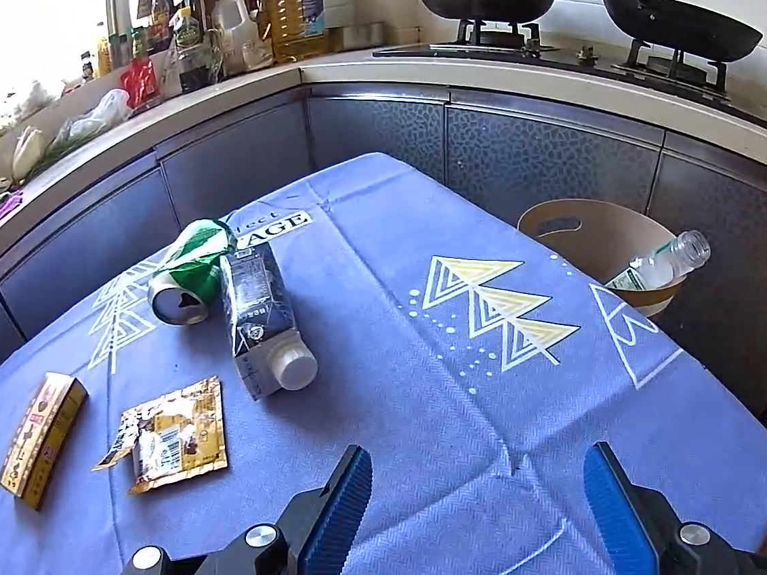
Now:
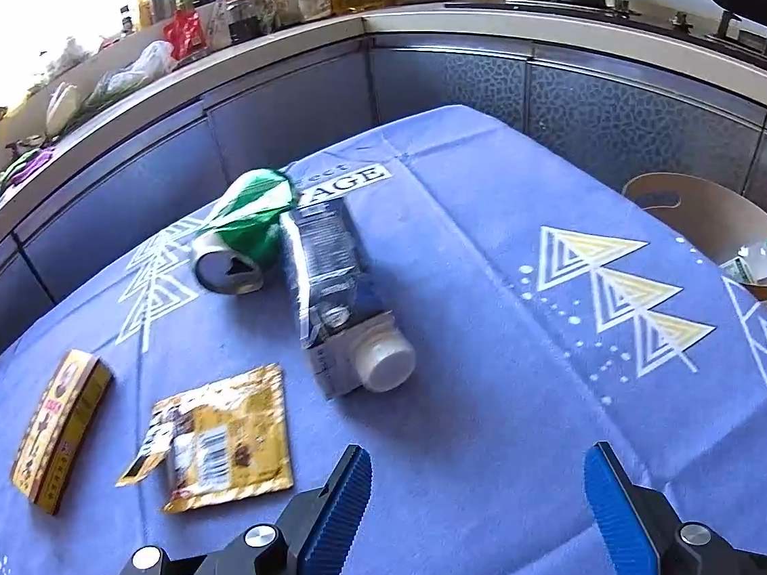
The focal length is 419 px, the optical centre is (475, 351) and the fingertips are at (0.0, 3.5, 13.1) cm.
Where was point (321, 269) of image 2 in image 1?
[247, 298]
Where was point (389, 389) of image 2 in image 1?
[298, 388]
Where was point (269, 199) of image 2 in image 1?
[211, 245]
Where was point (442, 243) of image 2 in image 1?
[348, 277]
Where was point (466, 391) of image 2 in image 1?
[358, 389]
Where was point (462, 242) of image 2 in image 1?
[364, 274]
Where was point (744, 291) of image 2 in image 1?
[612, 295]
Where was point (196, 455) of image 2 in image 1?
[155, 448]
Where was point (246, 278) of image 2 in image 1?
[194, 310]
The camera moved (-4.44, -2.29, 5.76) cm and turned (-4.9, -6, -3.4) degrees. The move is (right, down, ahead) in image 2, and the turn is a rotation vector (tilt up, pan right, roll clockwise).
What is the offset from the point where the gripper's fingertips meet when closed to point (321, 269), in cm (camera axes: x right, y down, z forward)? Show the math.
Match in image 1: (247, 298)
Lens distortion: too large to triangulate
Depth by eye ≈ 20.6 cm
Right of the camera ≈ -8.1 cm
Down from the camera ≈ -4.3 cm
From the fingertips = (right, down, depth) − fingertips = (-8.1, -4.3, 20.6) − (0.0, 3.5, 13.1) = (-8.1, -7.8, 7.5) cm
Would the fingertips close on that exact spot? no
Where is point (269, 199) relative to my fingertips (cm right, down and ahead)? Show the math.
Match in image 1: (211, 245)
Lens distortion: too large to triangulate
Depth by eye ≈ 26.6 cm
Right of the camera ≈ -15.1 cm
Down from the camera ≈ -11.2 cm
From the fingertips = (right, down, depth) − fingertips = (-15.1, -11.2, 26.6) − (0.0, 3.5, 13.1) = (-15.1, -14.7, 13.5) cm
Would the fingertips close on that exact spot? no
